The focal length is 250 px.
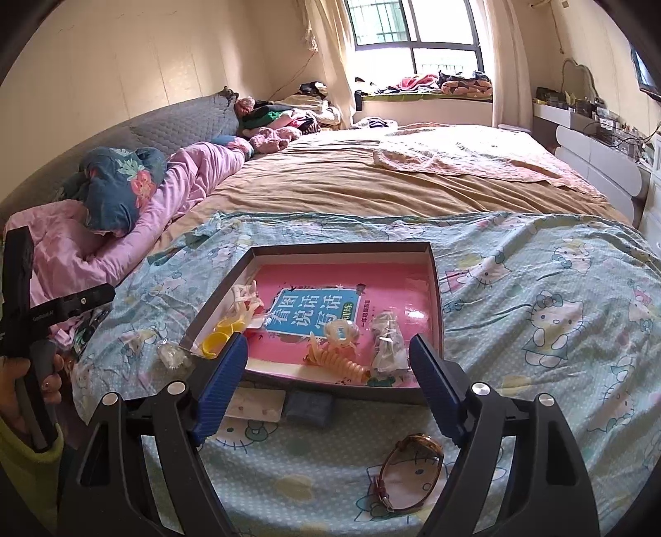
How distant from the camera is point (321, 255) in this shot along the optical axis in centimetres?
40.8

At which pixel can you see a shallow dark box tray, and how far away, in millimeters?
(343, 248), 393 millimeters

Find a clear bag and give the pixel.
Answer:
(386, 343)

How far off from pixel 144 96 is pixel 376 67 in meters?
2.625

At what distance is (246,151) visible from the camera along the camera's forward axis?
4.329ft

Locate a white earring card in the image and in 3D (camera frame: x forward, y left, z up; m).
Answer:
(256, 407), at (0.227, 0.074, -0.139)

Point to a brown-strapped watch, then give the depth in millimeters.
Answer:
[409,471], 159 millimeters

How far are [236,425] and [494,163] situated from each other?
3.093 ft

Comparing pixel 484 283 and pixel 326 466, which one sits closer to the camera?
pixel 326 466

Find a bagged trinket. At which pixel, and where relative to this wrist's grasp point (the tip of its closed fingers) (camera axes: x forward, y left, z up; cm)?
(171,353), offset (16.3, 22.0, -7.7)

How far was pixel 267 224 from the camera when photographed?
0.595 m

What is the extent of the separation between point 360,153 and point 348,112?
1563 millimetres

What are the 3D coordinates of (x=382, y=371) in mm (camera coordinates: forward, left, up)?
(222, -51, -94)

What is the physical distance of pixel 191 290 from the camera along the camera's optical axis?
1.446 ft

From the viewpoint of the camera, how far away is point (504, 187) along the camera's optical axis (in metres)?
0.516

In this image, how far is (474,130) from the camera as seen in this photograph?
111.1 cm

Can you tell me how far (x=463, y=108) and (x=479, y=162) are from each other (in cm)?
203.3

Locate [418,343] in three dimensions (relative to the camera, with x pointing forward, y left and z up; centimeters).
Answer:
(10.5, -4.0, -3.2)

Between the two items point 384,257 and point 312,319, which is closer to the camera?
point 312,319

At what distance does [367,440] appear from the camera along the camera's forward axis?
0.192 metres

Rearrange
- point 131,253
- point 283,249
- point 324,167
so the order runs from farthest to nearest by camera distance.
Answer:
point 324,167
point 131,253
point 283,249

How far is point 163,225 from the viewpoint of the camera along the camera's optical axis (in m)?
0.712

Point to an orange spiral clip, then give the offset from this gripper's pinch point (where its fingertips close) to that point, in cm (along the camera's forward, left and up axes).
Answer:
[343,359], offset (12.0, -1.4, -5.3)
